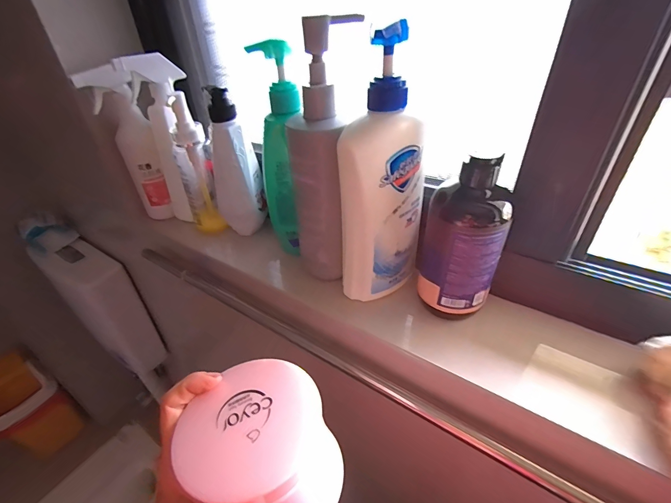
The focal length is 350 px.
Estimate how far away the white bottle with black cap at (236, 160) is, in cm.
48.5
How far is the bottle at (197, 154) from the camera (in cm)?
51.6
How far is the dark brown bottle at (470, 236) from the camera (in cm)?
33.1
